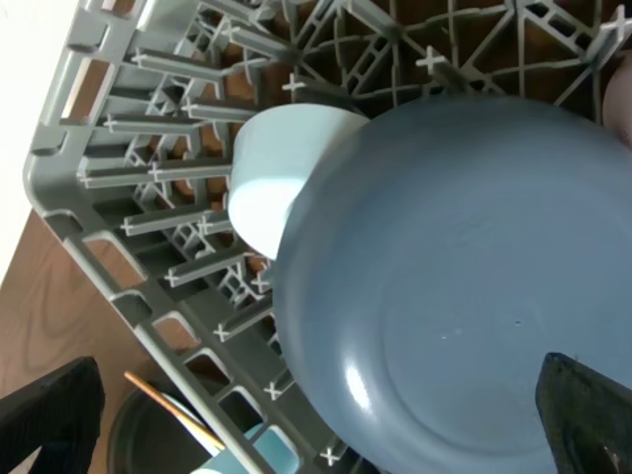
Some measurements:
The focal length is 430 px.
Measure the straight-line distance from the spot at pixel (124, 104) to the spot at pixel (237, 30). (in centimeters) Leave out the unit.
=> 14.8
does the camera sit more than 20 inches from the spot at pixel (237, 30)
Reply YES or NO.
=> NO
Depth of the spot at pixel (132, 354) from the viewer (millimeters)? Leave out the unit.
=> 488
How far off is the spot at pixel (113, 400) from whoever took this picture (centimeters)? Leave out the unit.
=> 52.2
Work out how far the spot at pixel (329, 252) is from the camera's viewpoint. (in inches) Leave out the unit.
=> 7.0
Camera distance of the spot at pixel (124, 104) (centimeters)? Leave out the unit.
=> 36.8
